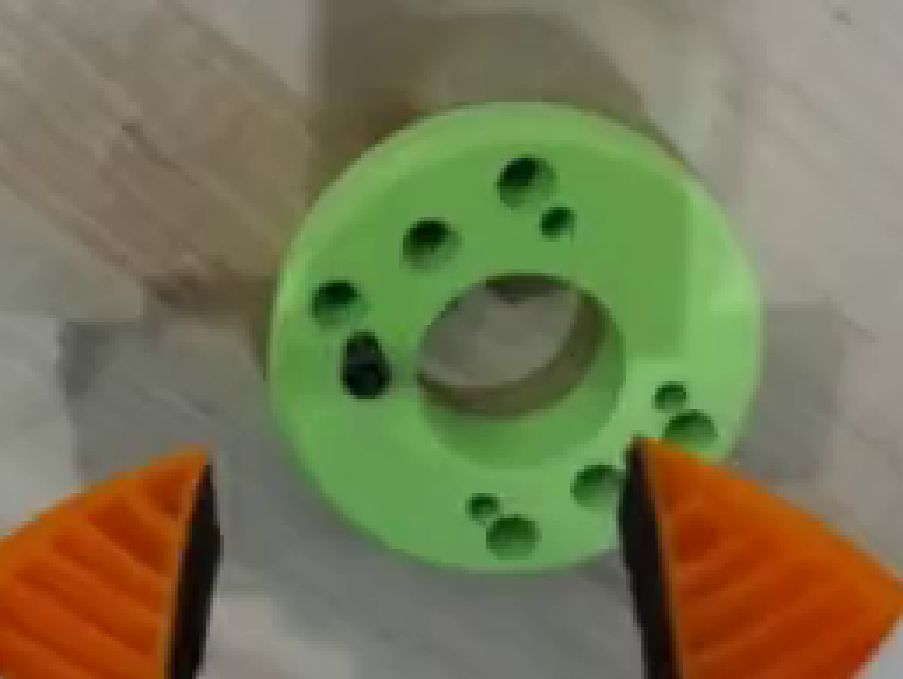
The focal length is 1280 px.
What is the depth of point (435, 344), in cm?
24.7
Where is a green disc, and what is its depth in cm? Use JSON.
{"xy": [509, 190], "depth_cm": 21.8}
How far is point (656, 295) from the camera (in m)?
0.225
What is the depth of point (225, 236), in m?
0.236
